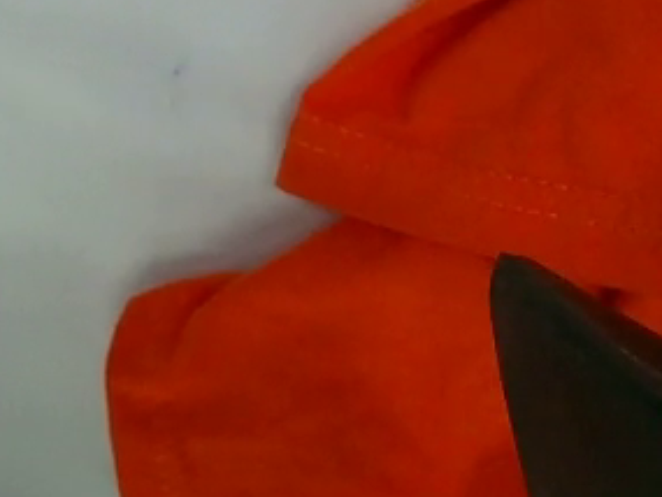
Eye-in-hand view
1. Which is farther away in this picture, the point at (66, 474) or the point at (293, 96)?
point at (66, 474)
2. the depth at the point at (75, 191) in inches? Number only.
9.4
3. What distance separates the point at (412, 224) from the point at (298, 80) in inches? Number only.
1.8
